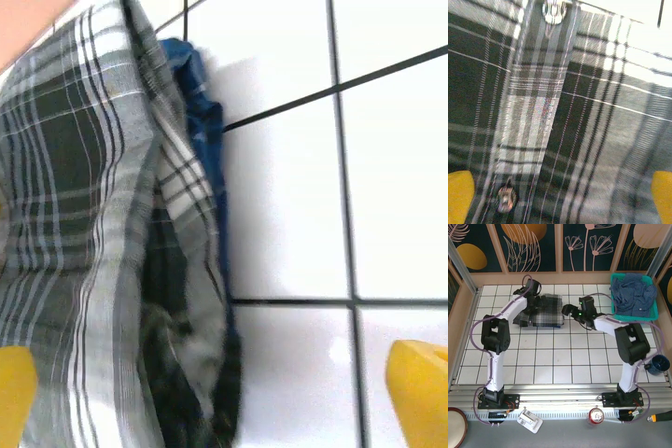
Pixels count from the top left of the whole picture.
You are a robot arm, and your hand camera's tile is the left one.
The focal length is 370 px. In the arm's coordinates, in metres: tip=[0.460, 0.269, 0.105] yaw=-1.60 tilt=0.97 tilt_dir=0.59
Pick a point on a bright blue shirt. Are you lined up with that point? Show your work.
Bright blue shirt: at (200, 103)
Where the gripper would land if lowered vertically: (343, 348)
Offset right in the image ≈ -0.057 m
Offset up in the image ≈ 0.136 m
Image right, in the arm's axes = (cos(yaw), sin(yaw)) = (cos(-1.60), sin(-1.60)) = (-0.029, -1.000)
Image up, in the arm's axes = (-sin(yaw), cos(yaw)) = (1.000, -0.029)
Move = offset right × image right + offset up × image up = -0.057 × (-0.029, -1.000) + 0.136 × (1.000, -0.029) = (0.138, 0.053) m
Target = tip + move = (0.460, 0.269) + (0.138, 0.053) = (0.598, 0.322) m
Distance to move = √(0.138² + 0.053²) = 0.148 m
Lined up (within 0.02 m)? 0.148 ≥ 0.02, so no
